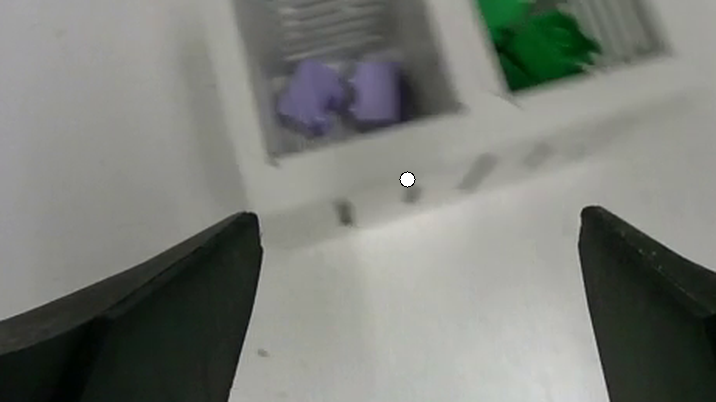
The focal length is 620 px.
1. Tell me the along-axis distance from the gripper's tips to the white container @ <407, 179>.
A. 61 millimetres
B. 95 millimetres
A
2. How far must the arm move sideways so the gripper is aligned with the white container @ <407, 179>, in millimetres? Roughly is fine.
Left by 7 millimetres
